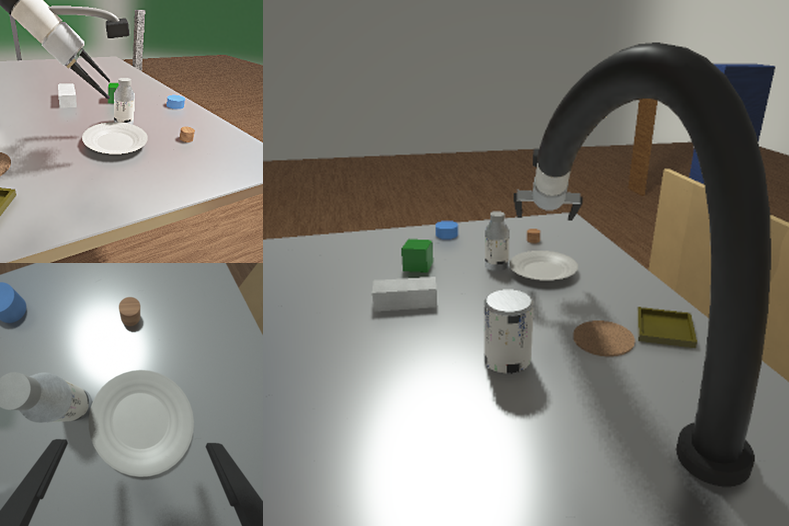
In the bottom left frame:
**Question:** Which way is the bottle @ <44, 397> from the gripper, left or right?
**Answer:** left

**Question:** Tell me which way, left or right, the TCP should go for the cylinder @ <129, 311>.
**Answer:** left

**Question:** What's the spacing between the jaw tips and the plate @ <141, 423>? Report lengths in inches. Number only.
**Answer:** 4.8

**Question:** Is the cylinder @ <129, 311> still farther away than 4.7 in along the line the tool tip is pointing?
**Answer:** yes

